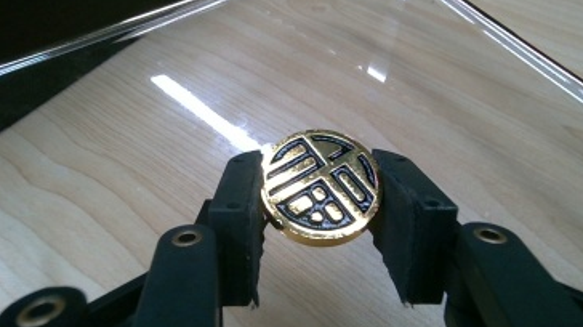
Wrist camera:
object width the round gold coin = 1 inch
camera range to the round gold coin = 3 inches
